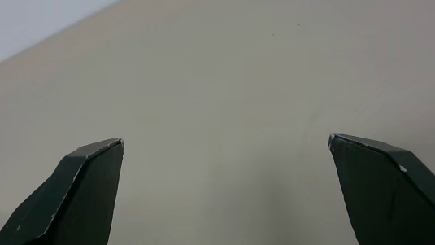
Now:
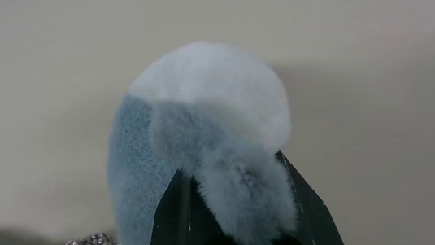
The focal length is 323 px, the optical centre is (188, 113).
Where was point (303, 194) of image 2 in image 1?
on the gripper
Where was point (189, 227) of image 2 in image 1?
on the gripper
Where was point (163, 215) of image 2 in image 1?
on the gripper
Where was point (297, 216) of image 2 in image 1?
on the gripper
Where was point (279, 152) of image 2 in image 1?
on the gripper
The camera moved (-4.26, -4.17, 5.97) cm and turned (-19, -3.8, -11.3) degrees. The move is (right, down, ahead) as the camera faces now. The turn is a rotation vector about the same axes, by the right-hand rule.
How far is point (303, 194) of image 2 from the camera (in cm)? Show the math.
In image 1: it moves with the camera, so can't triangulate
Depth ≈ 6.6 cm
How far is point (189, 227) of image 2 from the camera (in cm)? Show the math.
In image 1: it moves with the camera, so can't triangulate
Depth ≈ 5.9 cm
